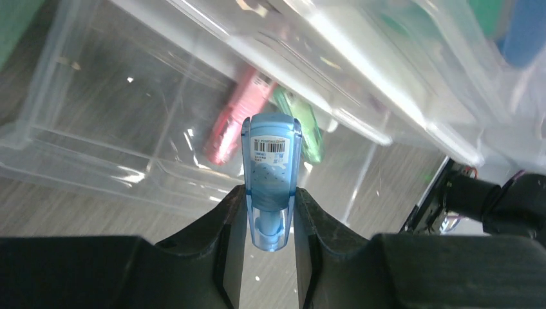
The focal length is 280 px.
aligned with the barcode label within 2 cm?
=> no
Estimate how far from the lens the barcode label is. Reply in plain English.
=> The barcode label is at a depth of 12.6 cm.
